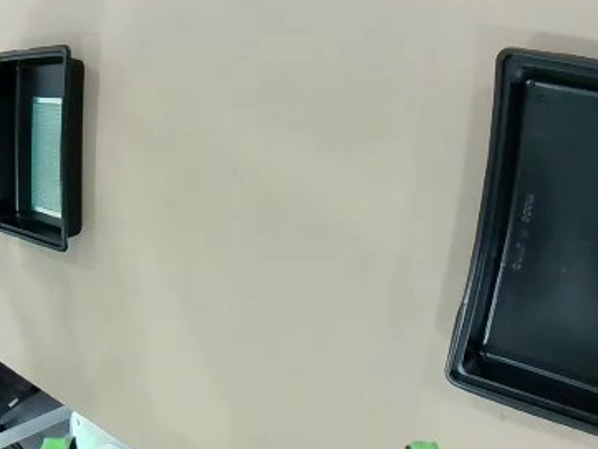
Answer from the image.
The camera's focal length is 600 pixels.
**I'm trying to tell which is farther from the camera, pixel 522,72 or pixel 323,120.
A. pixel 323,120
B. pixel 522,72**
A. pixel 323,120

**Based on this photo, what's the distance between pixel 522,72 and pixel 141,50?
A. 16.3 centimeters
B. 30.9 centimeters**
B. 30.9 centimeters

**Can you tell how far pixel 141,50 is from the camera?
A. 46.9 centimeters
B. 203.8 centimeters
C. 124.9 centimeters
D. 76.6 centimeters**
A. 46.9 centimeters

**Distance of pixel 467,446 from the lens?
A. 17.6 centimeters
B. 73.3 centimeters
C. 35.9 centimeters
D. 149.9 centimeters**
C. 35.9 centimeters

